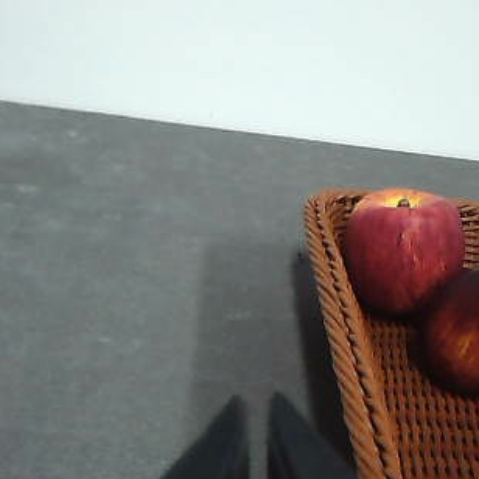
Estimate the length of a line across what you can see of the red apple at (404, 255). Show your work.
Real size: about 7.1 cm
Endpoints: (404, 190), (404, 313)
Size in the image = 313 - 190 = 123 px
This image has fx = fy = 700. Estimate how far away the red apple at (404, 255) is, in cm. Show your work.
Depth = focal length * real size / size in the image = 700 * 7.1 / 123 = 40.4 cm
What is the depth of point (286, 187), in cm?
60.7
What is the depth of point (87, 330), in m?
0.38
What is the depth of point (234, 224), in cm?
52.7
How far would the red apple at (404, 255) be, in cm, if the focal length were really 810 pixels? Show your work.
Depth = focal length * real size / size in the image = 810 * 7.1 / 123 = 46.8 cm
